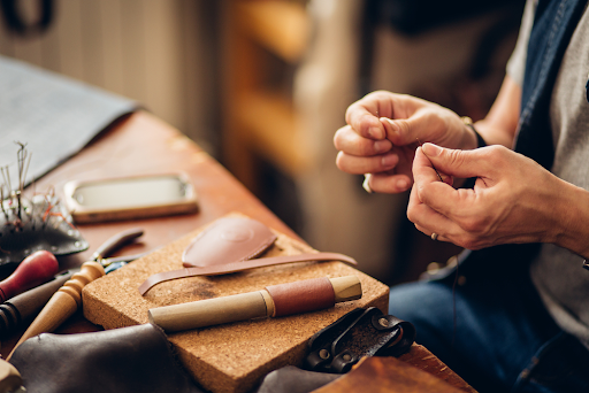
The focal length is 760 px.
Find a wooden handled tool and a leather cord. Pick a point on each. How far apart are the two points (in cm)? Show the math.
Wooden handled tool: at (258, 303), depth ≈ 61.0 cm
Leather cord: at (243, 267), depth ≈ 66.5 cm
Offset across the image ≈ 2.9 cm
Depth offset = 66.5 - 61.0 = 5.5 cm
Straight-line distance = sqrt(offset across the image^2 + depth offset^2) = sqrt(2.9^2 + 5.5^2) = 6.2 cm
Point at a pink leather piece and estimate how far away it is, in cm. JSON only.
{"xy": [228, 243], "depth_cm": 70.2}
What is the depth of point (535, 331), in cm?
81.0
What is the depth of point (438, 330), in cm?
85.0
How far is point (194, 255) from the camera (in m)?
0.686
